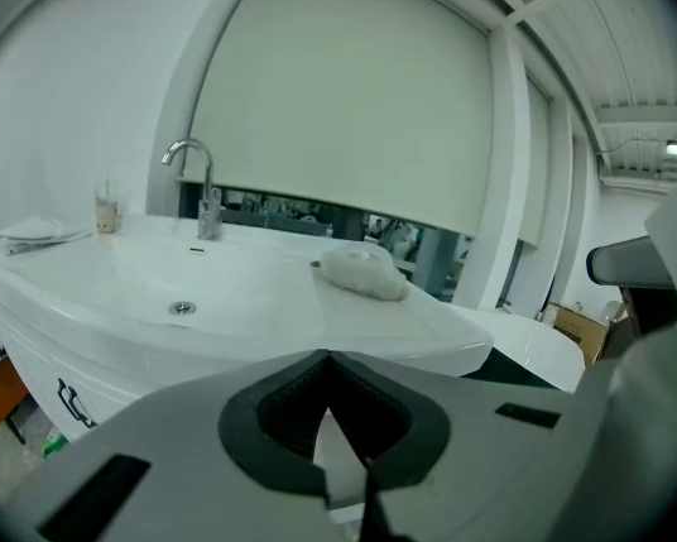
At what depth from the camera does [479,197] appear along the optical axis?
0.949m

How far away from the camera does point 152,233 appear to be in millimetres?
417

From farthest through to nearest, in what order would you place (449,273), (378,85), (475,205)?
(449,273), (475,205), (378,85)

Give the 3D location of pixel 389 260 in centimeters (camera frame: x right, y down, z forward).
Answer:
(10.2, -2.0, 37.5)

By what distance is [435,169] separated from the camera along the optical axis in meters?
0.827

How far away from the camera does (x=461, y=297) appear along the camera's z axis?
3.557 feet

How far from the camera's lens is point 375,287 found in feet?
1.106

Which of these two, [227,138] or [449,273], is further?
[449,273]

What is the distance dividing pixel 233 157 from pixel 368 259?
669 millimetres

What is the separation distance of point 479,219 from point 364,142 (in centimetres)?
82.8

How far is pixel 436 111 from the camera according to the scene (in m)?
0.725

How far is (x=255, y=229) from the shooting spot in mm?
568

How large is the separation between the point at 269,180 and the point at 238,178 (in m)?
0.127

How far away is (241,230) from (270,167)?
306 millimetres

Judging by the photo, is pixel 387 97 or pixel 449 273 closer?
pixel 387 97

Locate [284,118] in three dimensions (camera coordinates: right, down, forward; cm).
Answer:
(-20.4, -60.1, 60.1)

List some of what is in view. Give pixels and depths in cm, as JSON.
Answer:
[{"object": "chrome faucet", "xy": [210, 216], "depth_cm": 42.5}, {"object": "crumpled white cloth", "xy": [361, 272], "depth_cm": 34.7}]

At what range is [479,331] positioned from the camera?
230mm
